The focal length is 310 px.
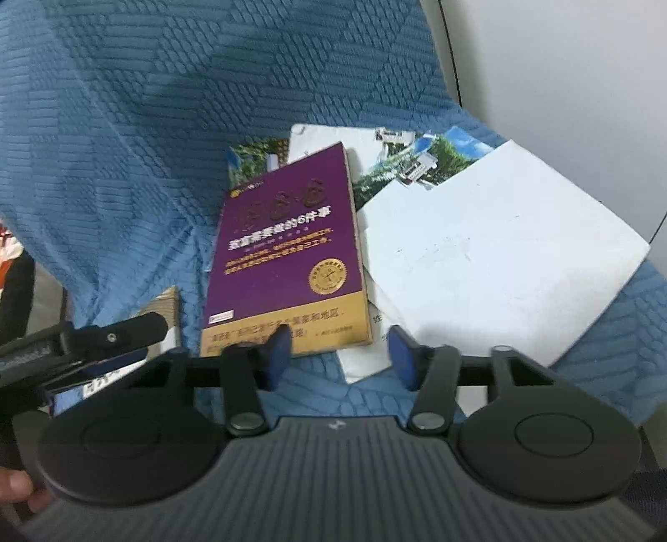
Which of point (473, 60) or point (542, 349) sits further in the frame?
point (473, 60)

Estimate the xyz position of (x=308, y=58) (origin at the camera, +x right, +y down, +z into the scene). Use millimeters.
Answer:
(-31, -204, 271)

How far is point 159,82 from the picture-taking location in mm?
233

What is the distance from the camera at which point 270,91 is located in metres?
0.288

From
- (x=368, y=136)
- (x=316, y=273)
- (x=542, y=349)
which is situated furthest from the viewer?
(x=368, y=136)

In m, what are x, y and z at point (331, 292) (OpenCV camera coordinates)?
(-0.005, 0.023, 0.222)

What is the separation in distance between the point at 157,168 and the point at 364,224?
8.79 inches

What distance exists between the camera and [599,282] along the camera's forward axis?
159 millimetres

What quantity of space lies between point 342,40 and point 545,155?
0.295m

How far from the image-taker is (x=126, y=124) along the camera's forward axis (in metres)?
0.239

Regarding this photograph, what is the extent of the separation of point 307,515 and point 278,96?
1.118 ft

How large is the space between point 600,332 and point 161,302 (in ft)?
1.268

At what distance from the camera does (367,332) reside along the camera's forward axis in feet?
0.645

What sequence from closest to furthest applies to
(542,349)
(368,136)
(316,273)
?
(542,349)
(316,273)
(368,136)

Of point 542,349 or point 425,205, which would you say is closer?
point 542,349

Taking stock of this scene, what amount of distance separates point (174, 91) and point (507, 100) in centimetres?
40.8

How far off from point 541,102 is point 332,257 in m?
0.317

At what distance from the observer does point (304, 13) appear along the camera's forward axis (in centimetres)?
23.2

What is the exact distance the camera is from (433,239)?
8.96 inches

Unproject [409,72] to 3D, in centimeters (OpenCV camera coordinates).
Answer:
(7.8, -20.7, 29.8)

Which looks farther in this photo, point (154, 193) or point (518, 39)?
point (154, 193)

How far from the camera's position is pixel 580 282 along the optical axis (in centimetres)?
16.6

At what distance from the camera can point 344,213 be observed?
0.255m
